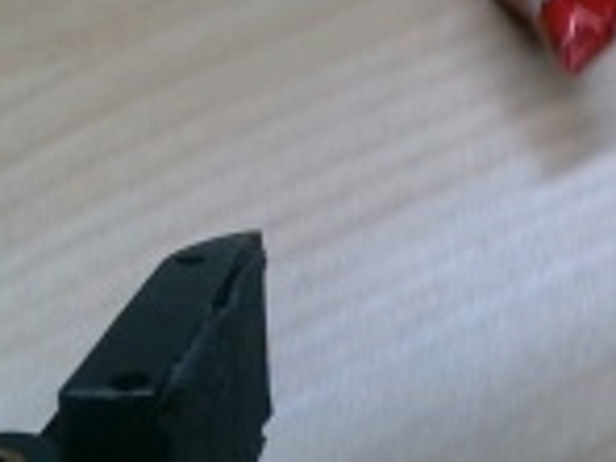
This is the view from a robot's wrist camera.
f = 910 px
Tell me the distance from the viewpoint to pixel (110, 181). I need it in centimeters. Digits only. 15.0
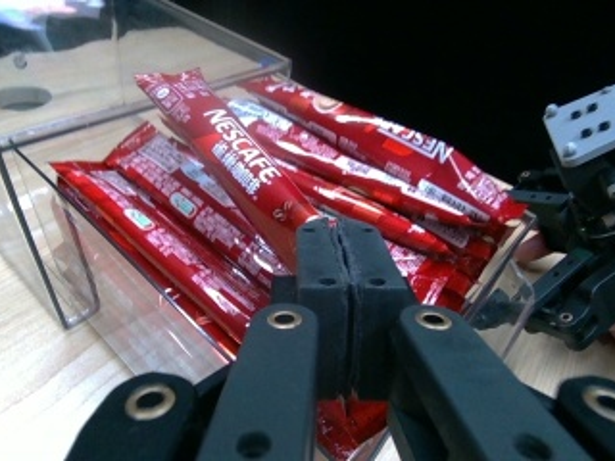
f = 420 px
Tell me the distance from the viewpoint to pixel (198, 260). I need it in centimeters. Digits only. 13.8
